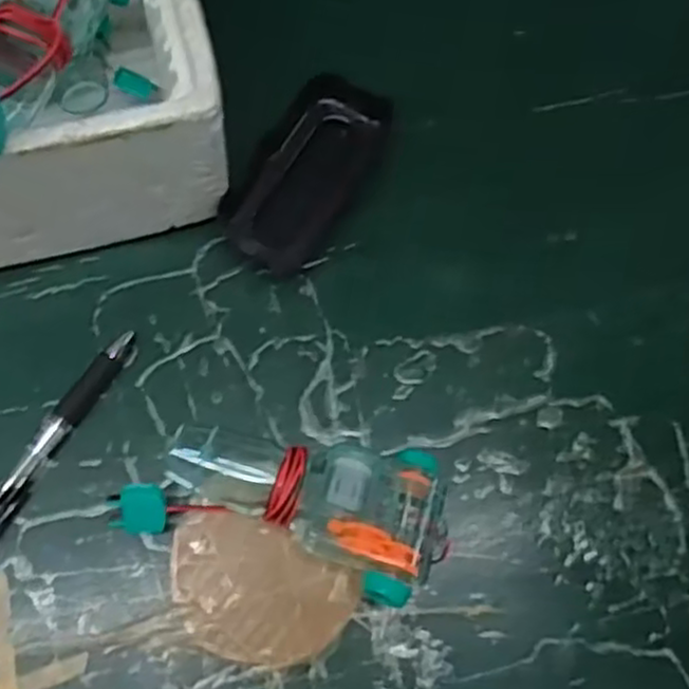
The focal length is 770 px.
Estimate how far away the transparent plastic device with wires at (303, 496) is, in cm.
34.4
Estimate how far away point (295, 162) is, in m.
0.391
